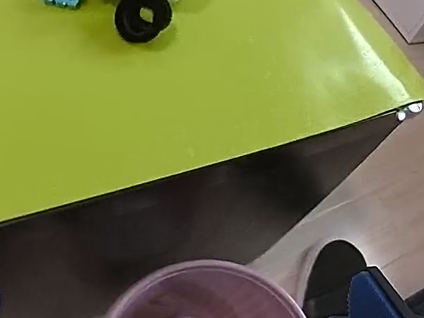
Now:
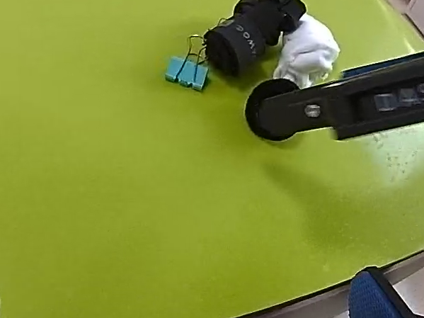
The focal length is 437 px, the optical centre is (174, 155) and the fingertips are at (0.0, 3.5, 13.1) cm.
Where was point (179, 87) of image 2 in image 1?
[56, 8]
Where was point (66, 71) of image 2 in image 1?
out of view
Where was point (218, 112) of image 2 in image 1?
[93, 25]
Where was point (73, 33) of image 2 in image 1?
out of view
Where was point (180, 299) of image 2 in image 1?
[54, 178]
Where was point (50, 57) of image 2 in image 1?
out of view
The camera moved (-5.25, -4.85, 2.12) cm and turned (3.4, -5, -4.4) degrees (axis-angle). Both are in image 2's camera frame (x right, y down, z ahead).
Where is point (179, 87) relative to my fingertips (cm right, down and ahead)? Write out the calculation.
Match in image 1: (56, 8)
Lens distortion: too large to triangulate
Depth by eye ≈ 28.2 cm
Right of the camera = (x − centre x) × depth ÷ focal length = (179 − 174) × 28.2 ÷ 437 = 0.3 cm
Down from the camera = (y − centre y) × depth ÷ focal length = (87 − 155) × 28.2 ÷ 437 = -4.4 cm
From the fingertips = (right, down, depth) − fingertips = (0.3, -4.4, 28.2) − (0.0, 3.5, 13.1) = (0.3, -7.9, 15.1) cm
Would the fingertips close on that exact spot? no
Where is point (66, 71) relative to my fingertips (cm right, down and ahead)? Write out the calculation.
Match in image 1: out of view, so can't triangulate
Depth by eye ≈ 27.4 cm
Right of the camera ≈ -7.0 cm
Down from the camera ≈ -5.5 cm
From the fingertips = (right, down, depth) − fingertips = (-7.0, -5.5, 27.4) − (0.0, 3.5, 13.1) = (-7.0, -9.0, 14.3) cm
Would the fingertips close on that exact spot? no
